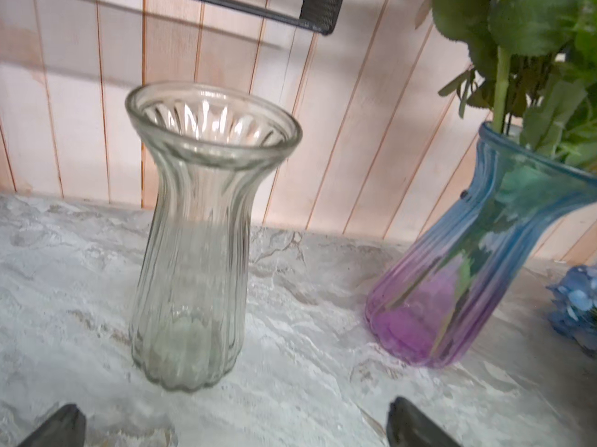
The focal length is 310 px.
1. Tell me which of the point at x=534, y=92 and the point at x=478, y=428 sits nearer to the lens.
the point at x=534, y=92
2. What's the distance to the point at x=595, y=236 from the camera position?
69.1 centimeters
3. How much farther from the camera is the point at x=453, y=387 than the point at x=264, y=414?
9.3 centimeters
